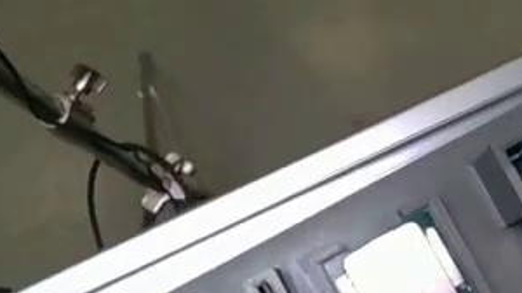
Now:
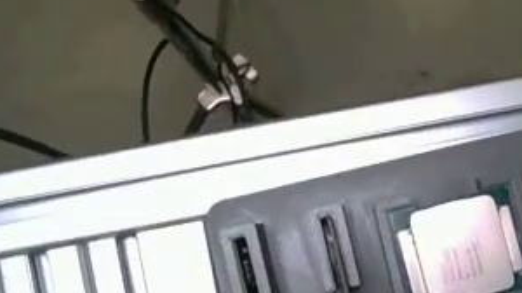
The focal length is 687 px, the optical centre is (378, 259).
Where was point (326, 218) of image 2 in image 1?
[262, 285]
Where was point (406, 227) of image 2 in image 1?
[342, 273]
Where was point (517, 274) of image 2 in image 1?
[459, 289]
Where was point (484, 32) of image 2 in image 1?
[403, 70]
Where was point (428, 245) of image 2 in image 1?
[367, 283]
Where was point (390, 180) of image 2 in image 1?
[317, 233]
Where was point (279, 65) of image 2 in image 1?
[218, 152]
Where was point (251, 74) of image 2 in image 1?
[187, 167]
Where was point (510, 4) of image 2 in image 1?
[420, 38]
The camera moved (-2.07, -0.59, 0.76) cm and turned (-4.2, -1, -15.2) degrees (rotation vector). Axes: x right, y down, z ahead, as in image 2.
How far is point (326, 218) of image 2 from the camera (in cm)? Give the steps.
In image 1: (262, 285)
Lens distortion: small
With the camera's turn undone = (262, 285) rotated by (4.2, 1, 15.2) degrees = (278, 205)
Shift in x = 278 - 326 = -48 px
Pixels from centre = 278 - 378 = -100 px
Depth = (focal length * move right - pixels from centre * move ahead) / shift = (687 * (-2.07) - (-100) * 0.76) / (-48) = (-1422.09 - (-76)) / (-48) = -1346.09 / (-48) = 28.0 cm
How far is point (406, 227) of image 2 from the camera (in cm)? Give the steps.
In image 1: (342, 273)
Lens distortion: small
With the camera's turn undone = (342, 273) rotated by (4.2, 1, 15.2) degrees = (358, 215)
Shift in x = 358 - 406 = -48 px
Pixels from centre = 358 - 378 = -20 px
Depth = (focal length * move right - pixels from centre * move ahead) / shift = (687 * (-2.07) - (-20) * 0.76) / (-48) = (-1422.09 - (-15.2)) / (-48) = -1406.89 / (-48) = 29.3 cm
